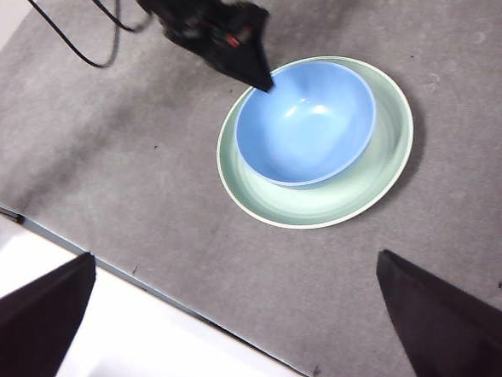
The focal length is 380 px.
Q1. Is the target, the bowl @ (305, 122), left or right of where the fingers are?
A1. Right.

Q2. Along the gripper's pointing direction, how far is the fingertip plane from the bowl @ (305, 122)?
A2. Approximately 12.6 inches.

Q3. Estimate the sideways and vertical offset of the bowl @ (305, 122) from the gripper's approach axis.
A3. Right 3.1 inches; down 1.3 inches.

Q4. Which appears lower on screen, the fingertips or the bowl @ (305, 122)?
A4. The fingertips.

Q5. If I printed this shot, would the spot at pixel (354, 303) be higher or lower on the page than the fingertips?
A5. Lower.

